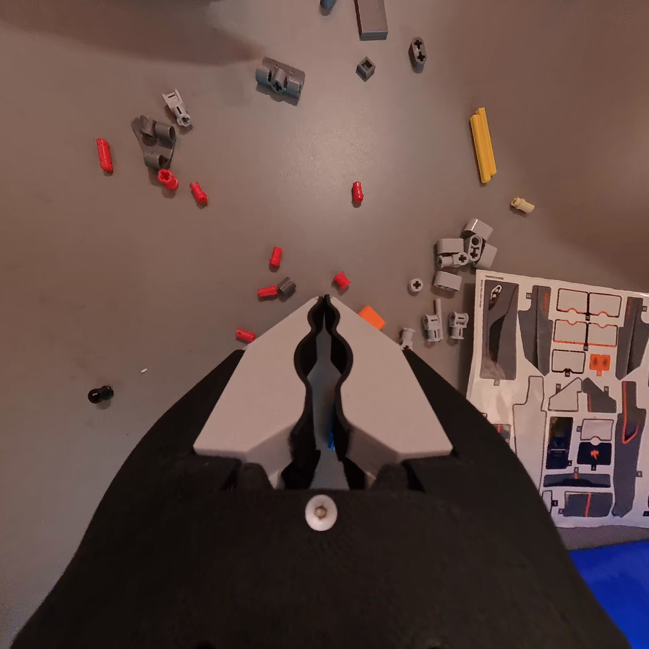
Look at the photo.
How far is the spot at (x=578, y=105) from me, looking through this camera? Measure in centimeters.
approximately 17.3 centimeters
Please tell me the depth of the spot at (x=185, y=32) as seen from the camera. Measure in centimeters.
approximately 14.8 centimeters
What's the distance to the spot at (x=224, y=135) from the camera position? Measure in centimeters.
approximately 15.1 centimeters
